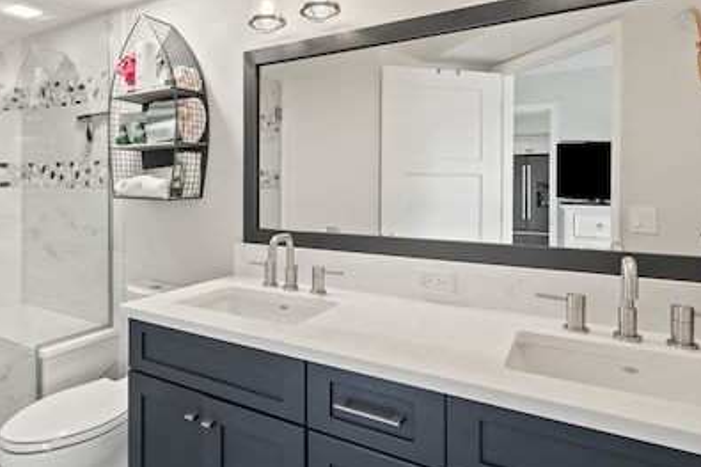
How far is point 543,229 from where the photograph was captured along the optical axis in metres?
1.51

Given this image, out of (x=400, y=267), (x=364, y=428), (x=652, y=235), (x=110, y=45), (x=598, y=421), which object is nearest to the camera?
(x=598, y=421)

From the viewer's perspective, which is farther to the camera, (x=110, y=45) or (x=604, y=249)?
(x=110, y=45)

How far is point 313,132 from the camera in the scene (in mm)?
1855

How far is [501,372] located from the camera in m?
1.05

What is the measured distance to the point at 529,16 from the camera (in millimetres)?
1465

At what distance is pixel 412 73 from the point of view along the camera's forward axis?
5.48 feet

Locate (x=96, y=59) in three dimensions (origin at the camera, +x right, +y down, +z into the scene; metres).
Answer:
(-1.39, -0.95, 2.30)

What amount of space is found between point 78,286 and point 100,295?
133 mm

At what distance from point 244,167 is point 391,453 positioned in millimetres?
1288

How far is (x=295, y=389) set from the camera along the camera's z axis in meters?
1.18

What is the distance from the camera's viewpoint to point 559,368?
1.33 meters

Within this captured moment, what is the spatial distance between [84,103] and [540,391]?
2481mm

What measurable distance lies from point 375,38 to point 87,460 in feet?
5.92

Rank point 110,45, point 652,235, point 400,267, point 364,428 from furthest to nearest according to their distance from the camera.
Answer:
point 110,45 > point 400,267 > point 652,235 > point 364,428

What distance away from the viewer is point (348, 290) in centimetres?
178

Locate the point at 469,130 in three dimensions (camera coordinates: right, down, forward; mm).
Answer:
(383, -351, 1610)

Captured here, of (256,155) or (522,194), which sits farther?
(256,155)

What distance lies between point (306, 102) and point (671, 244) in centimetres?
126

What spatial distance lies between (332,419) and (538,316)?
28.5 inches

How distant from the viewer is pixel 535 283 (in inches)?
59.5

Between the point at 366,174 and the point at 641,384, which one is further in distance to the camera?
the point at 366,174

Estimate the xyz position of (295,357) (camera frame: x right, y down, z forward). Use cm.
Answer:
(-15, 31, 117)
